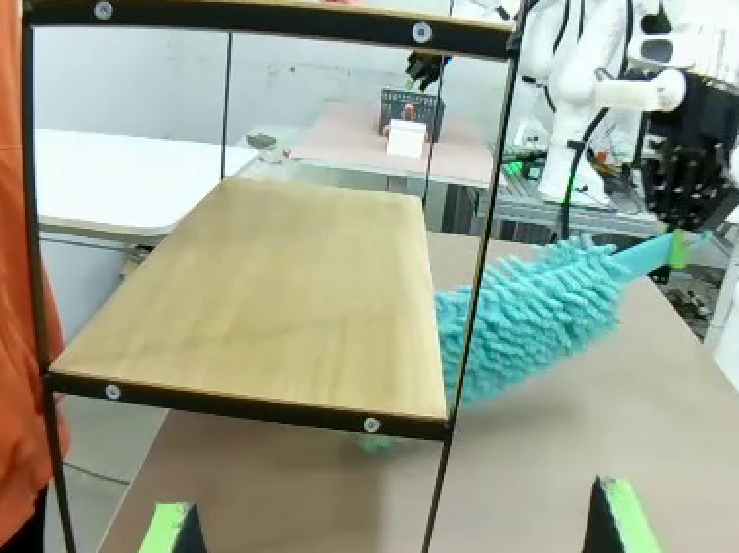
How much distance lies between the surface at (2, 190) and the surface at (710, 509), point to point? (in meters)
Close to 0.65 meters.
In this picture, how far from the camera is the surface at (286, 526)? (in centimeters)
I'd say 47 centimeters.
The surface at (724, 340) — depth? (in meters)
About 0.98 meters.
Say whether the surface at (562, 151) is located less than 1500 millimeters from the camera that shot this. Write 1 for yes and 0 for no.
0
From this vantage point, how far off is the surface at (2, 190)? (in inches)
Depth: 21 inches.
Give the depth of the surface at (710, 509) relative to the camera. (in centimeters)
52 centimeters from the camera.
